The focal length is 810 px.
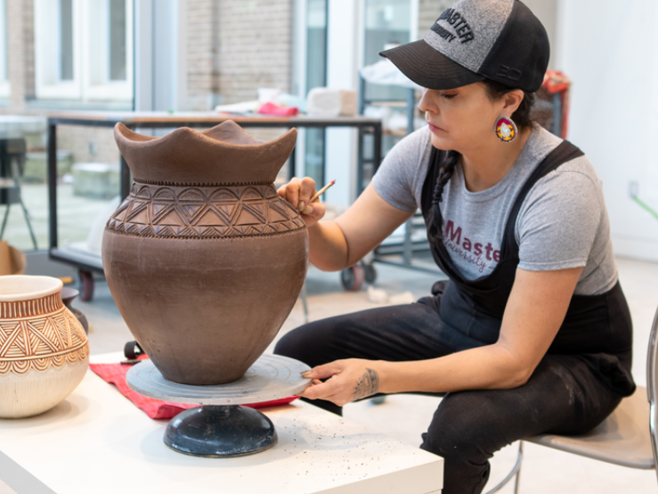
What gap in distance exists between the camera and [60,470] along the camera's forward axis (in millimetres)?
981

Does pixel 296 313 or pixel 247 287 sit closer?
pixel 247 287

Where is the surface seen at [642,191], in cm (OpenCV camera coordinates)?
(187, -33, 478)

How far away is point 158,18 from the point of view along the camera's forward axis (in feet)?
12.8

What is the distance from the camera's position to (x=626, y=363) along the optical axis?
1388mm

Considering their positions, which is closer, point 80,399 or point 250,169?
point 250,169

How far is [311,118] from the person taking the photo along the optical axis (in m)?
3.42

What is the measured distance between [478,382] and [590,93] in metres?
4.18

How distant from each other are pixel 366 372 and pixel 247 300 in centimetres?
22

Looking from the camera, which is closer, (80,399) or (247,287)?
(247,287)

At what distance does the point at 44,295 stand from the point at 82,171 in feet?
9.17

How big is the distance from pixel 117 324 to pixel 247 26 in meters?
1.90

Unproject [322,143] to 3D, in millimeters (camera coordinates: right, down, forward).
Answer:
(-34, -581, 4552)

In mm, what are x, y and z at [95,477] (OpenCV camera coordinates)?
(-275, 271, 963)

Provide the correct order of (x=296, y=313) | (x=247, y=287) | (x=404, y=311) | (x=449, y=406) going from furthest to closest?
(x=296, y=313), (x=404, y=311), (x=449, y=406), (x=247, y=287)

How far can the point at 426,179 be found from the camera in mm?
1507

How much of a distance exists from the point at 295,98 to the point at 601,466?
2.30m

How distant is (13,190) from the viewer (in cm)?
355

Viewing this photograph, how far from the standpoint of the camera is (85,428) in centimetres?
112

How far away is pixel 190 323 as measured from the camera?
1006 millimetres

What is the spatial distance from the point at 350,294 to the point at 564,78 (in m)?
1.50

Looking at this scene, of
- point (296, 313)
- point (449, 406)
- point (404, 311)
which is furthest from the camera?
point (296, 313)

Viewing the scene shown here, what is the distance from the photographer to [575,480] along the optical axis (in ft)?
6.26
